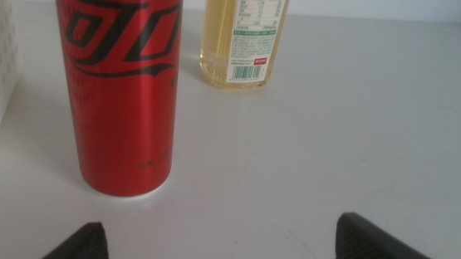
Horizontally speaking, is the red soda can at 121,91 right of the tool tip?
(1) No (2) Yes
(1)
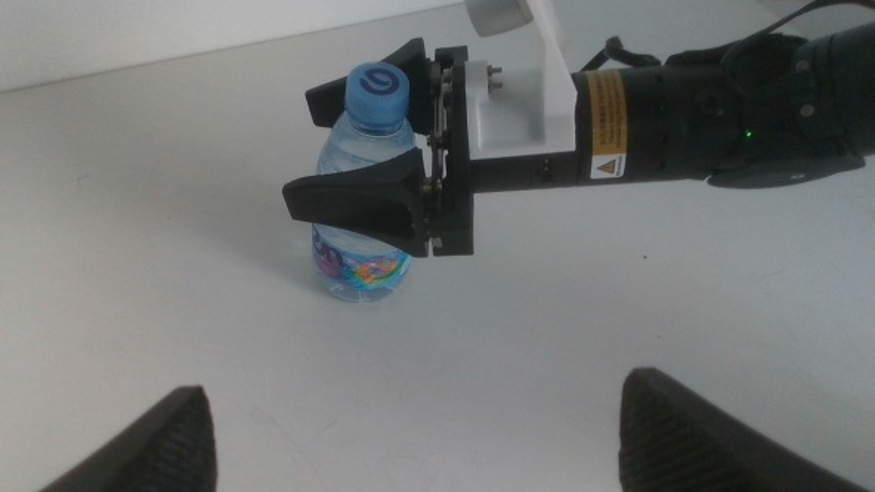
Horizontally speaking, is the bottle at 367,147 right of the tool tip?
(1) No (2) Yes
(1)
